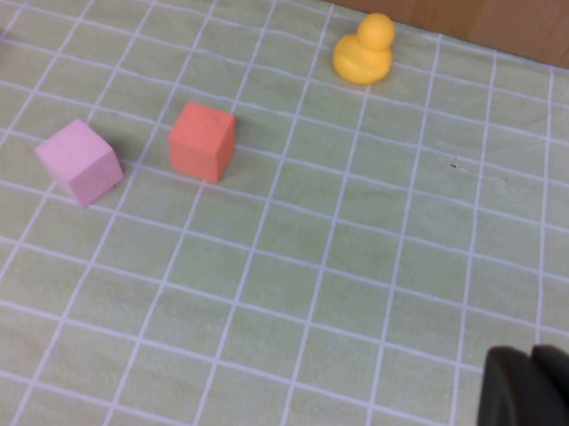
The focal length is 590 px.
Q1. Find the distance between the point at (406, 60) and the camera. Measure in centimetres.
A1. 49.9

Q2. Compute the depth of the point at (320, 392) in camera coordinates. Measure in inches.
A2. 13.8

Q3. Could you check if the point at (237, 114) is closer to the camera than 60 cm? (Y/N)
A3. Y

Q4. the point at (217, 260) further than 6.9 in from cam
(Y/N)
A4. Y

